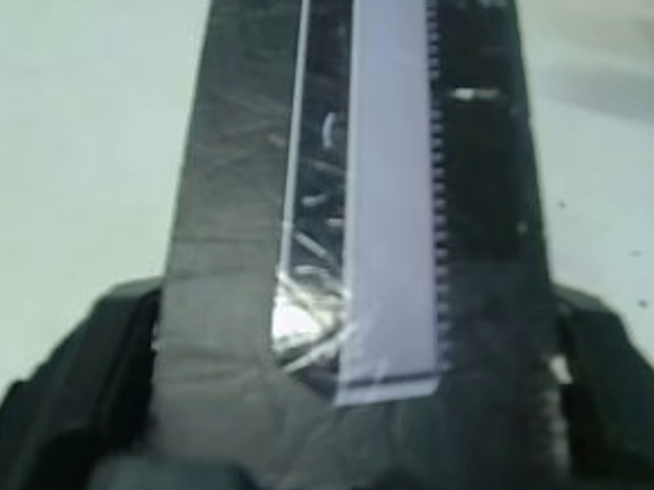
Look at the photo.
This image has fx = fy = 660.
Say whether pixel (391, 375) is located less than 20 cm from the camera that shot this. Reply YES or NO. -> YES
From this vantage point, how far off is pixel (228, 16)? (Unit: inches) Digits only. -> 4.9
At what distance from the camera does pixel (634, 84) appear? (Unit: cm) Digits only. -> 33.8
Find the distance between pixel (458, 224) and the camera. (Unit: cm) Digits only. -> 9.9
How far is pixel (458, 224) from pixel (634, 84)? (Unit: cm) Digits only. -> 28.4
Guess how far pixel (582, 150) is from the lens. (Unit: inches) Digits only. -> 11.6
